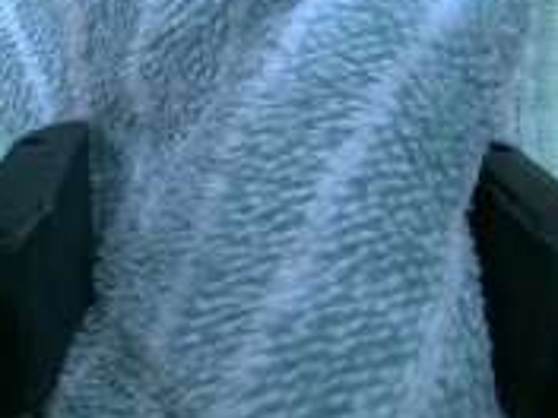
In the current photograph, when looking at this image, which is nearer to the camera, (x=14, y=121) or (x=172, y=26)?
(x=172, y=26)

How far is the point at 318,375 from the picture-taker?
0.068 metres

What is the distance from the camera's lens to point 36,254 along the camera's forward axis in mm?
71

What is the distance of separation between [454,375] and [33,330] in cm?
4.4

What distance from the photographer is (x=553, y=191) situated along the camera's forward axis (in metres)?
0.084

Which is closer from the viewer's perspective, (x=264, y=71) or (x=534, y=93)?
(x=264, y=71)

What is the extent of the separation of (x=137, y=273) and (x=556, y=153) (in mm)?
75

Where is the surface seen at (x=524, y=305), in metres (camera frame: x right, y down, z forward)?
(0.026, 0.010, 0.079)

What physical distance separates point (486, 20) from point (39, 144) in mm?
58

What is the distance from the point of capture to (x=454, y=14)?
8.0 centimetres

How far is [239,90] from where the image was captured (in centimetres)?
7.7

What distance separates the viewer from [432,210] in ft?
0.247

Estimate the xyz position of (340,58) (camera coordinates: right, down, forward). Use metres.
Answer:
(0.007, -0.016, 0.075)

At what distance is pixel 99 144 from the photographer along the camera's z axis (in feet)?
0.308

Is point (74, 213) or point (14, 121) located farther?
point (14, 121)

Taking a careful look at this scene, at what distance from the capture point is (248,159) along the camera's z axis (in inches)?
2.90

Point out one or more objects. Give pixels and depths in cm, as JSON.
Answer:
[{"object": "pale green striped towel", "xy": [293, 14], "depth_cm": 7.8}]
